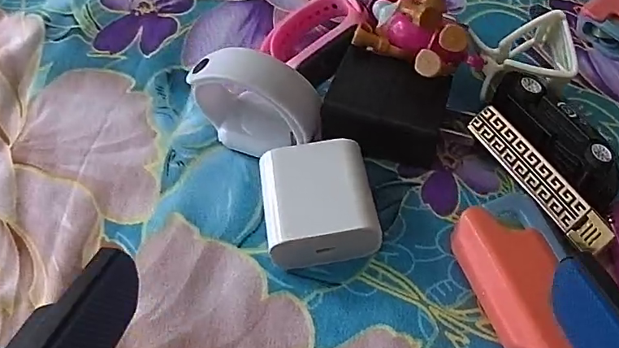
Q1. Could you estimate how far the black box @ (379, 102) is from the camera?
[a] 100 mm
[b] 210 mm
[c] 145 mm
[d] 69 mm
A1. [b]

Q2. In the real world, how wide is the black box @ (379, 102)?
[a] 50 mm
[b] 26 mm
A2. [a]

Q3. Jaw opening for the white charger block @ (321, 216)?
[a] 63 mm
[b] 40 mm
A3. [b]

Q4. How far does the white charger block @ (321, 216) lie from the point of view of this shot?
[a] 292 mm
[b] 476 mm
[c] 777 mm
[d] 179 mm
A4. [d]

